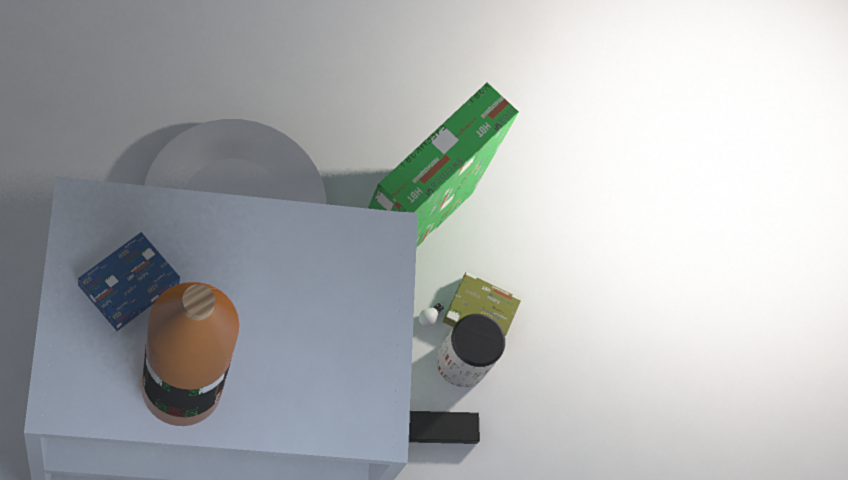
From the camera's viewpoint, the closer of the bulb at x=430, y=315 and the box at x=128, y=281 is the box.
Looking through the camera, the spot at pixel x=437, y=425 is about 2.2m away.
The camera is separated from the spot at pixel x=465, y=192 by 2.3m.
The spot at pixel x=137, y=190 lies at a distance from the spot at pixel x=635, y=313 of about 0.8m.
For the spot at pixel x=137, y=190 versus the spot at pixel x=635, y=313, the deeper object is the spot at pixel x=635, y=313.
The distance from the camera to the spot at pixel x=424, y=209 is 2.1m.
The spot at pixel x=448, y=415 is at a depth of 2.3m.
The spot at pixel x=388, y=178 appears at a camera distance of 2.1m.
